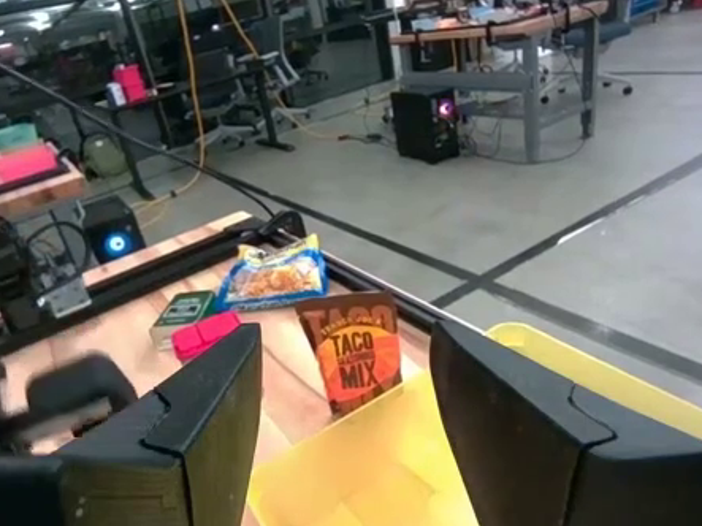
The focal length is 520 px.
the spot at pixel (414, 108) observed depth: 11.8 feet
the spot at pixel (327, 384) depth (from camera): 1.4 feet
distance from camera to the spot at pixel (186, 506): 0.2 feet
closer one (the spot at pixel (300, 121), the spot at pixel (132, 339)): the spot at pixel (132, 339)
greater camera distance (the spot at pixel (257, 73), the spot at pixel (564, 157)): the spot at pixel (257, 73)
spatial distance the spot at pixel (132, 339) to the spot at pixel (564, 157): 10.7 feet
